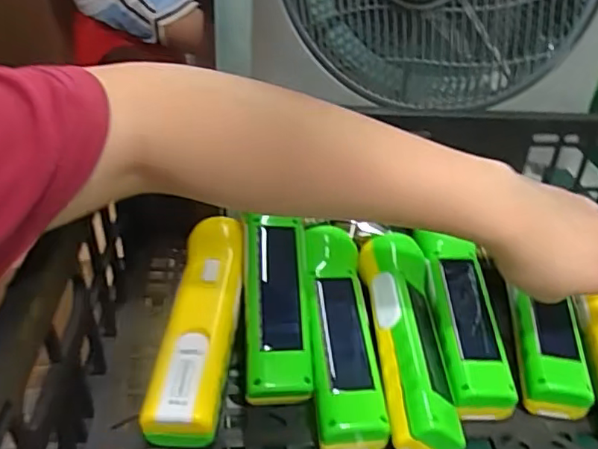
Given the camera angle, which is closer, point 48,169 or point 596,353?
point 48,169

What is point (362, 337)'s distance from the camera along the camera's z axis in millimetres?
390

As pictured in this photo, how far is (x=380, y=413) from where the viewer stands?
1.145 feet

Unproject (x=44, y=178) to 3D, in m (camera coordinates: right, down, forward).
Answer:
(-0.103, -0.019, 0.242)

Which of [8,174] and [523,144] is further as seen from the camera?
[523,144]

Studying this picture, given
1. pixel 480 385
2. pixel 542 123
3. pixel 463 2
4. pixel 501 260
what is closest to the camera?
pixel 501 260

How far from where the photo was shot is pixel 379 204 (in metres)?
0.30

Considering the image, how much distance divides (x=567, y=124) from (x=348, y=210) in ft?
0.87

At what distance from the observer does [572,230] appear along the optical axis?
31.1 centimetres

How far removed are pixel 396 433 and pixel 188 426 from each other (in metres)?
0.12

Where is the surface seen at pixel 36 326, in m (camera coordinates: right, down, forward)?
(-0.121, 0.047, 0.284)

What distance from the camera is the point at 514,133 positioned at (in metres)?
0.47

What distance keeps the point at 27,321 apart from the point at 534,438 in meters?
0.31

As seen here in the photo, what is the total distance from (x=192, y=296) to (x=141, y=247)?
0.314 feet

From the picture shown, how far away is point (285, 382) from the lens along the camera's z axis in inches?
14.38

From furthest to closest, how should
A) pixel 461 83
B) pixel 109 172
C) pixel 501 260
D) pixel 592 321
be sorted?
pixel 461 83, pixel 592 321, pixel 501 260, pixel 109 172

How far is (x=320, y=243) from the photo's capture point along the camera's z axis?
44.6cm

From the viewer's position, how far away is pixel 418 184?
292 millimetres

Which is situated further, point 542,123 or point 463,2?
point 463,2

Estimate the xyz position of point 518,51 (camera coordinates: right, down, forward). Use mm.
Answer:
(220, -173, 548)

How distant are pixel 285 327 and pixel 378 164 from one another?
0.14 m

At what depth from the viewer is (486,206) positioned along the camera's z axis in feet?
0.97

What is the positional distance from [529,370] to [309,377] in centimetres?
14.8
